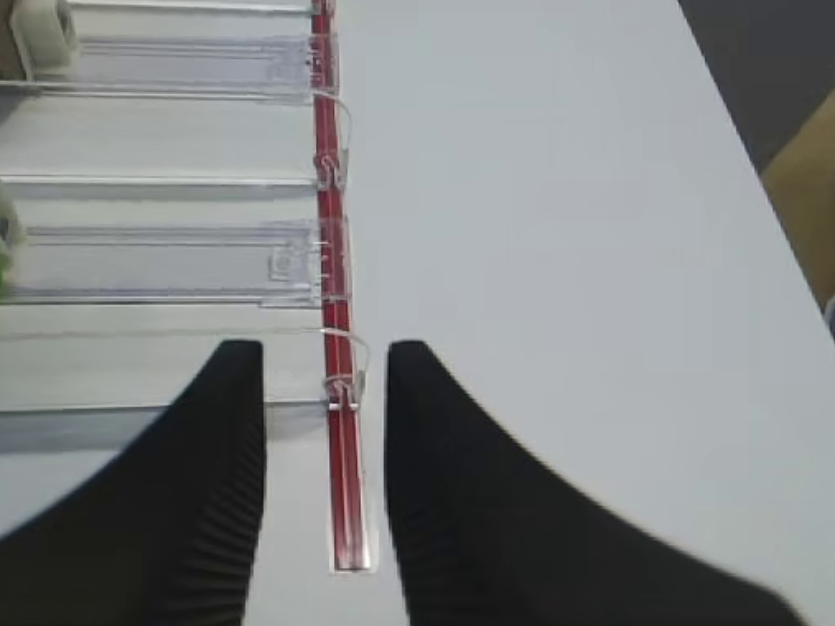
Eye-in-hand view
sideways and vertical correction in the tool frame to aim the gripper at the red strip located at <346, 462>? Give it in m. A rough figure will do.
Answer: 0.01 m right, then 0.12 m down.
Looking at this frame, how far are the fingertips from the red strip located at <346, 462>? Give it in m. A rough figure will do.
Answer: 0.18 m.
